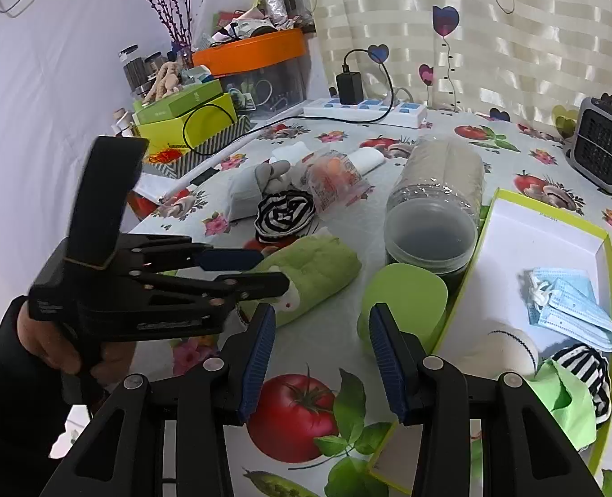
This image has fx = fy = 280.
* **viewer distance to the point at [425, 263]:** 16 cm.
* **the point at [467, 96] / the point at [278, 151] distance:** 42 cm.
* **measured depth of the point at [467, 96]:** 43 cm.
* **the point at [375, 374] camera distance:** 18 cm.
* **range to the point at [544, 260]:** 19 cm.
